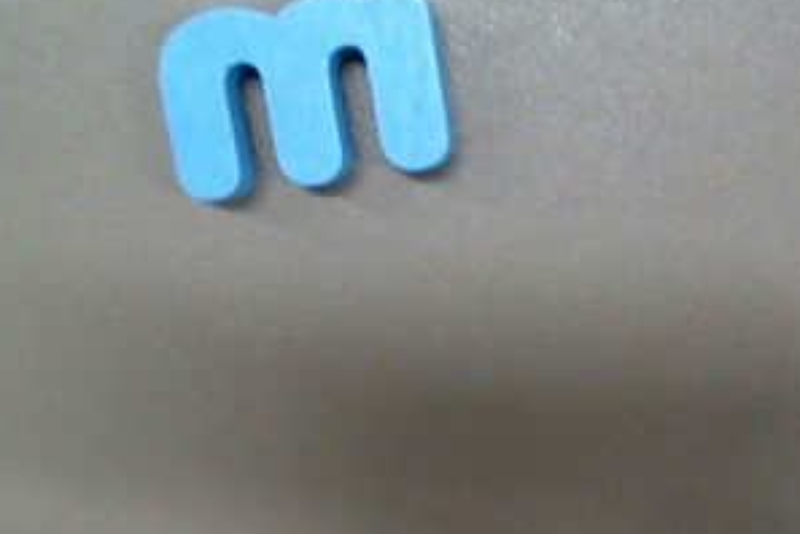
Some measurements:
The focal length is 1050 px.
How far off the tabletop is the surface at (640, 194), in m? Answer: The surface at (640, 194) is 0.000 meters above the tabletop.
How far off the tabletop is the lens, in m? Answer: The camera is 0.146 meters above the tabletop.
